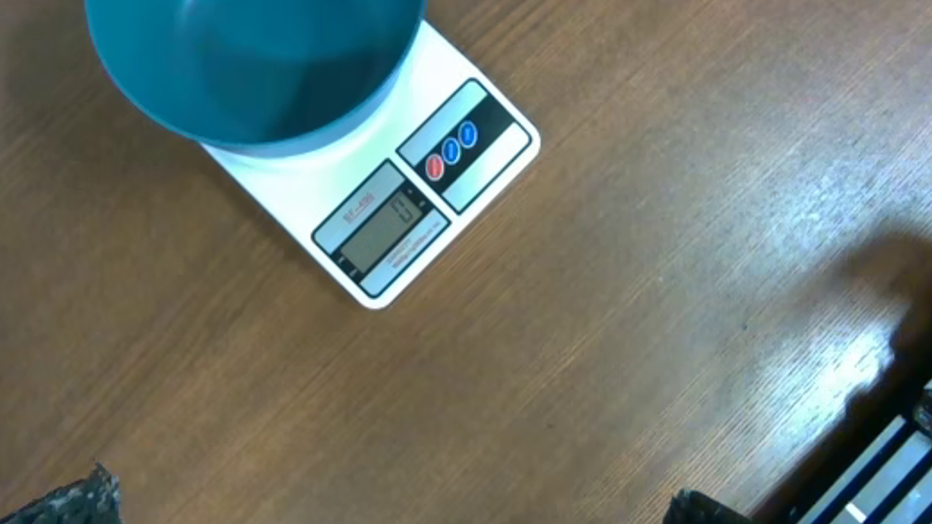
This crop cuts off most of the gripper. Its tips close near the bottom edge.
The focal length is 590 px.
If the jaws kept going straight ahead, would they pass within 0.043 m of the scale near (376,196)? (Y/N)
Y
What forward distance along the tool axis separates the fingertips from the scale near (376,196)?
Still 0.278 m.
